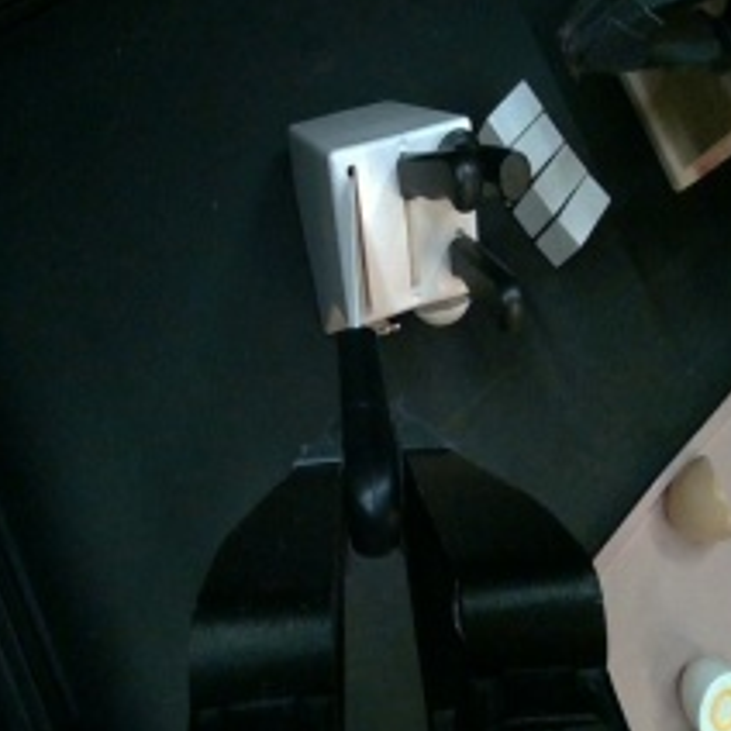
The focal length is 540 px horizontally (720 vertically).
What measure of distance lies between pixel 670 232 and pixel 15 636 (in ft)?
1.603

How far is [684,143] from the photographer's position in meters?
0.395

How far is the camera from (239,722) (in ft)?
0.228

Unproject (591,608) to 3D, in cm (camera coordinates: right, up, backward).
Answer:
(3.0, -2.5, -7.3)

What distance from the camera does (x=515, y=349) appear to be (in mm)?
380

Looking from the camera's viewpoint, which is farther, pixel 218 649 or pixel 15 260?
pixel 15 260

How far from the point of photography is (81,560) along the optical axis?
1.109 feet

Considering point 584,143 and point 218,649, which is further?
point 584,143

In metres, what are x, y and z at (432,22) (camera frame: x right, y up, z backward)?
(0.051, 0.196, -0.409)

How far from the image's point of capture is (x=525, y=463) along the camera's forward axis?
0.370 m

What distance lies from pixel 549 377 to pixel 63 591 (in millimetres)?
337

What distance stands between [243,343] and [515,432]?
19.1cm

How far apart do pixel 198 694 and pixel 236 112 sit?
365 mm

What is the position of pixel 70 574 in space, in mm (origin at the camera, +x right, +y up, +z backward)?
(-186, -99, -336)

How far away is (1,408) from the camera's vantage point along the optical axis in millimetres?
345

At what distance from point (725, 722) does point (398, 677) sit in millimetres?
200

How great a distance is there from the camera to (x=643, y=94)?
403 mm

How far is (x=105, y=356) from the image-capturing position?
0.355m

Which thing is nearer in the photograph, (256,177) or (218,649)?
(218,649)

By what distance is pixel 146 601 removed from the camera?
1.110 ft
